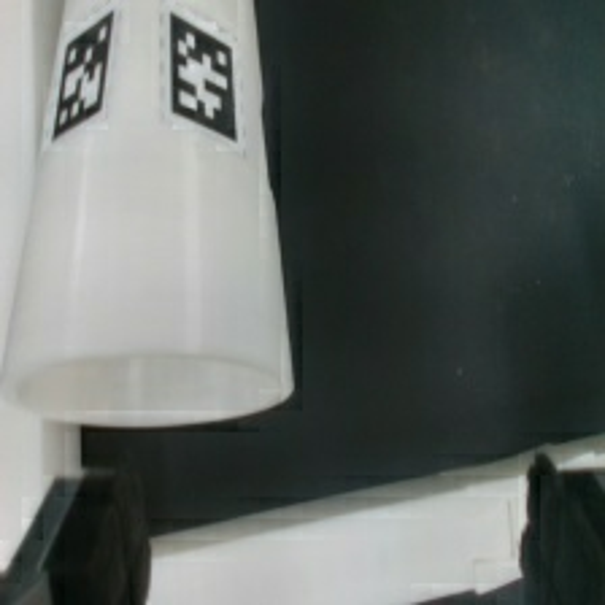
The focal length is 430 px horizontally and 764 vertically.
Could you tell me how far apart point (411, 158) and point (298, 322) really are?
~6.9 centimetres.
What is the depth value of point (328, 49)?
~20.1 centimetres.
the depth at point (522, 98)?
~20.5 centimetres.
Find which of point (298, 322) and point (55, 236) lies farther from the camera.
Point (298, 322).
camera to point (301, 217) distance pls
~19.2 centimetres.
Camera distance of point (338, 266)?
~19.1 centimetres.
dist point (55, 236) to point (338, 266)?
~11.4 centimetres.
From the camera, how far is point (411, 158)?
~19.9 centimetres.
